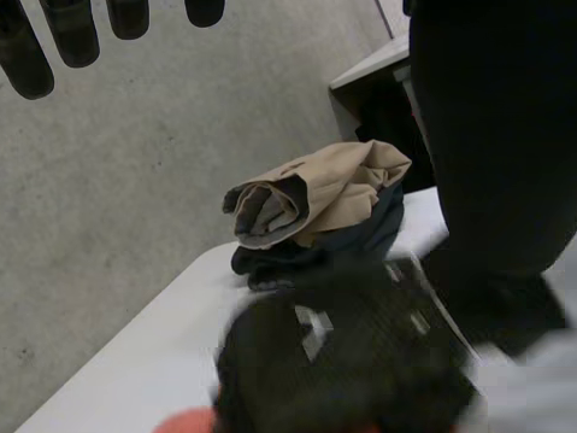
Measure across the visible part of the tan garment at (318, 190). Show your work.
True span ≈ 10.1 cm
Endpoints: (304, 157), (335, 228)
Apparent span = √((335 − 304)² + (228 − 157)²) = 77 px
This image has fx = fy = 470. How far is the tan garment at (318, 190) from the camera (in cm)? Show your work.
Depth = focal length × true span / apparent span = 470 × 10.1 / 77 = 61.6 cm
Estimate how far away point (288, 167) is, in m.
0.609
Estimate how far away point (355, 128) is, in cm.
188.9
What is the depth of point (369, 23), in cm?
238.7
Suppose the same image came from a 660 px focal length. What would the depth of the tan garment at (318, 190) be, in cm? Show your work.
Depth = focal length × true span / apparent span = 660 × 10.1 / 77 = 86.6 cm
